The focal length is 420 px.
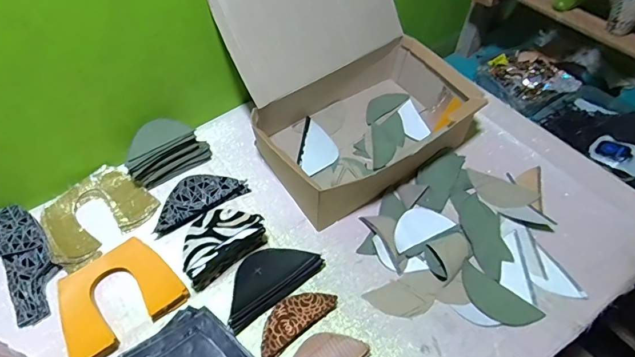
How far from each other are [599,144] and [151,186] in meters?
0.813

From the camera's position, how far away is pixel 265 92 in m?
0.642

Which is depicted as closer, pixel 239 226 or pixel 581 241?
pixel 239 226

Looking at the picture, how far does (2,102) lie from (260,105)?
0.350 meters

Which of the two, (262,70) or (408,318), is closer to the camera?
(408,318)

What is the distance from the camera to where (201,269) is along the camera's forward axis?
53.5 centimetres

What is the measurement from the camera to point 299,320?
0.553 m

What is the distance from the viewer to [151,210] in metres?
0.649

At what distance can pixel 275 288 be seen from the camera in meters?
0.562

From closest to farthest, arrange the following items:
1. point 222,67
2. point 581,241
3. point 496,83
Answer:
1. point 581,241
2. point 222,67
3. point 496,83

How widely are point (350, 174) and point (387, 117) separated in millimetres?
160

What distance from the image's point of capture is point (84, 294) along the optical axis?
545 mm

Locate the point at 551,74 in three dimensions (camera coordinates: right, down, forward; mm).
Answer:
(489, -223, 925)

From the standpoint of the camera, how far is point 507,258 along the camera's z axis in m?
0.625

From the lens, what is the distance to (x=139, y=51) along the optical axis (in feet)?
1.913

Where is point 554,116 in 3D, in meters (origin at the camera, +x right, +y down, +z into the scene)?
(0.462, -0.125, 0.869)

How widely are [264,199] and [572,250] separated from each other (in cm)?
44.5

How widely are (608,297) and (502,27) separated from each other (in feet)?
2.770

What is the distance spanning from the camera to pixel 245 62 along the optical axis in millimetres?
621

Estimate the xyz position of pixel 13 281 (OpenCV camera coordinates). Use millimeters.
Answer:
(-422, 143, 550)

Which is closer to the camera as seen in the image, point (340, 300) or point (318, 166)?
point (340, 300)

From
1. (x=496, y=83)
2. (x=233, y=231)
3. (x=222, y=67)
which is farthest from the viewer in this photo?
(x=496, y=83)

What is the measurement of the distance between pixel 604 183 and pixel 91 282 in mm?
767
